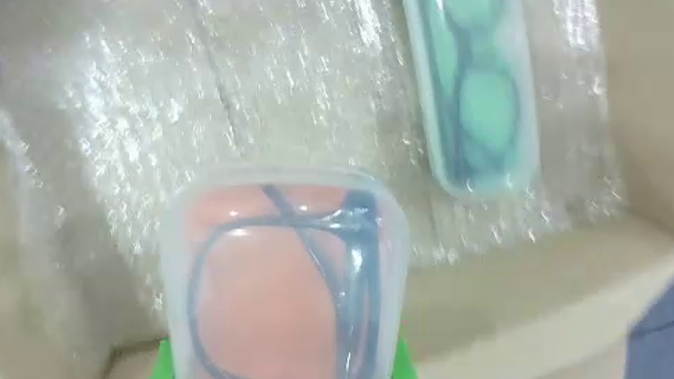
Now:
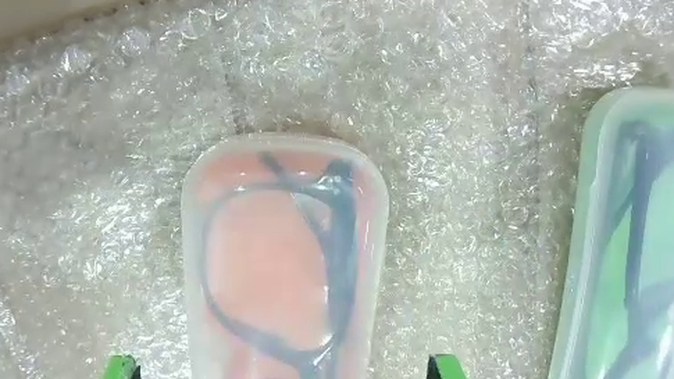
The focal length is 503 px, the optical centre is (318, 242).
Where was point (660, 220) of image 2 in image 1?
out of view
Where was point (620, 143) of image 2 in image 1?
out of view
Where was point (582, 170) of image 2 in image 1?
out of view
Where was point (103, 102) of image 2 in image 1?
out of view
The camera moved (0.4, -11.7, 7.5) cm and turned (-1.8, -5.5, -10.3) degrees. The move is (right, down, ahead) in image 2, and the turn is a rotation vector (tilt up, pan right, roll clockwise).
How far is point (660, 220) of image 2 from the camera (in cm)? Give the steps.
Same point in image 1: out of view, so can't triangulate
Depth by eye ≈ 14.0 cm
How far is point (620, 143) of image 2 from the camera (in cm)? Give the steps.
Same point in image 1: out of view, so can't triangulate
Depth by eye ≈ 13.6 cm
